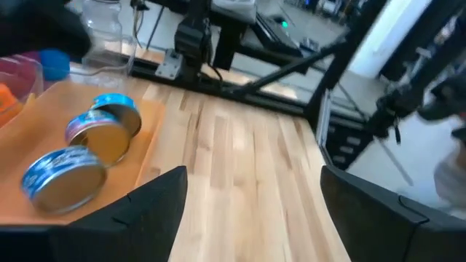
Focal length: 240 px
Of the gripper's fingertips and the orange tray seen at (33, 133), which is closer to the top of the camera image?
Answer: the orange tray seen at (33, 133)
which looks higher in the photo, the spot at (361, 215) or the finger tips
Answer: the finger tips
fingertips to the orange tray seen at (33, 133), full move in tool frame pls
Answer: left by 32.4 centimeters, then down by 6.8 centimeters, then forward by 24.2 centimeters
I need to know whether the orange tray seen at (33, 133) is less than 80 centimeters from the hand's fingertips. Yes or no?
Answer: yes
